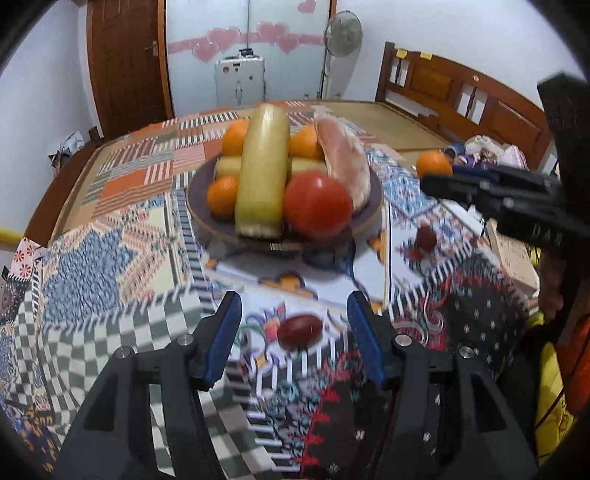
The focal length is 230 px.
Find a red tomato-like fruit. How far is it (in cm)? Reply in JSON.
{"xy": [316, 205], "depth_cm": 13.9}
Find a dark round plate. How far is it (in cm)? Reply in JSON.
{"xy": [372, 206], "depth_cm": 19.5}
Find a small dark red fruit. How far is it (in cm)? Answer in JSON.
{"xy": [299, 331], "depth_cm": 12.5}
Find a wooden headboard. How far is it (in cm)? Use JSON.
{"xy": [460, 96], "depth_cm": 84.5}
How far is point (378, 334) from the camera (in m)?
0.077
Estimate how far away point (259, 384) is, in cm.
11.3
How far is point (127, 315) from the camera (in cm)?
13.4
